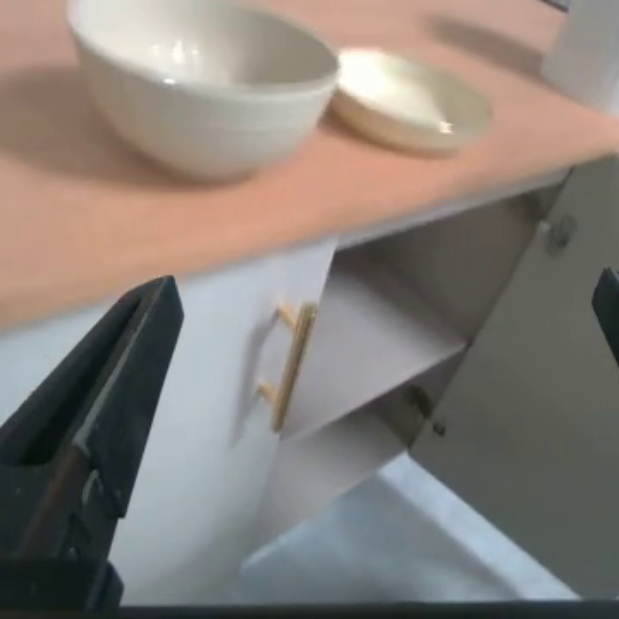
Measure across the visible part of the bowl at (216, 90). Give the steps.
Real span ~ 12.3 cm
Edges: (90, 90), (332, 90)
Span in pixels = 332 - 90 = 242 px
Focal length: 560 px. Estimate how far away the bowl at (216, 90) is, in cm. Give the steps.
Distance from the camera = focal length * real span / span in pixels = 560 * 12.3 / 242 = 28.5 cm
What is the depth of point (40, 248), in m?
0.252
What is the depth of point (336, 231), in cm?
36.0
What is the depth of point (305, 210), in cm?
33.1
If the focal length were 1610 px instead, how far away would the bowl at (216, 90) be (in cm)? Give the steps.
Distance from the camera = focal length * real span / span in pixels = 1610 * 12.3 / 242 = 81.8 cm
